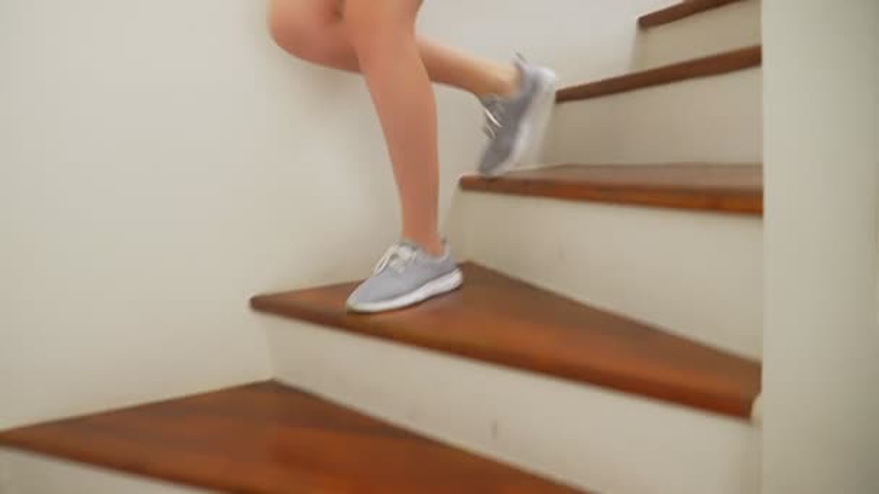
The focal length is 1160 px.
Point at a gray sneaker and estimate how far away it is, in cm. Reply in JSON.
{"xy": [516, 119], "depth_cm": 257.8}
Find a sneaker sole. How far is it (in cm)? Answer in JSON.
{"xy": [415, 293], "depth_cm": 227.3}
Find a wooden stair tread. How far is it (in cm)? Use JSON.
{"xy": [542, 341], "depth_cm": 199.2}
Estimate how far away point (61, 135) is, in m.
2.30
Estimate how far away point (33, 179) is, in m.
2.29
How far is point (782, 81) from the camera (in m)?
1.62
